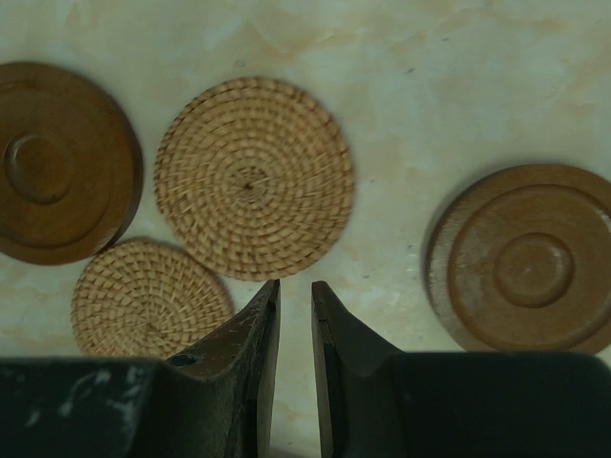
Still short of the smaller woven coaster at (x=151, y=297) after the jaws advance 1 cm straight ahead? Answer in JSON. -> {"estimate": true}
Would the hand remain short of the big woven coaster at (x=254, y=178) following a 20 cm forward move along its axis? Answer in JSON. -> {"estimate": false}
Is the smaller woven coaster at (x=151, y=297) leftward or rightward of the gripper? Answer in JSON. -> {"estimate": "left"}
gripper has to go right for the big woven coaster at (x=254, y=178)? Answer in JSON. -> {"estimate": false}
